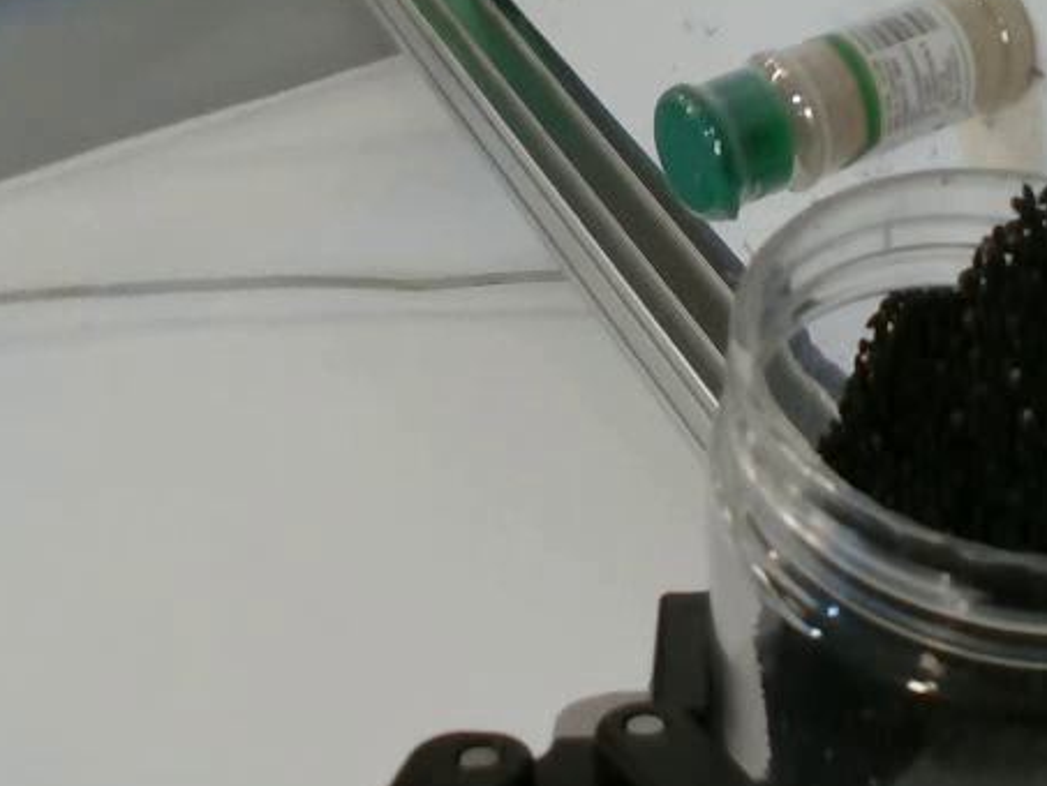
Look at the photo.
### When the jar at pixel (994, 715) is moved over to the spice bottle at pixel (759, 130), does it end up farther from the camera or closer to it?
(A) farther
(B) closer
(A) farther

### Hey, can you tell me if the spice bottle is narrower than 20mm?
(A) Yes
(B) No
(B) No

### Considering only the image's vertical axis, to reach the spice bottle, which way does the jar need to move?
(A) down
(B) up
(B) up

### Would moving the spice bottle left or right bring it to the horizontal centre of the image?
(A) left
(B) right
(A) left

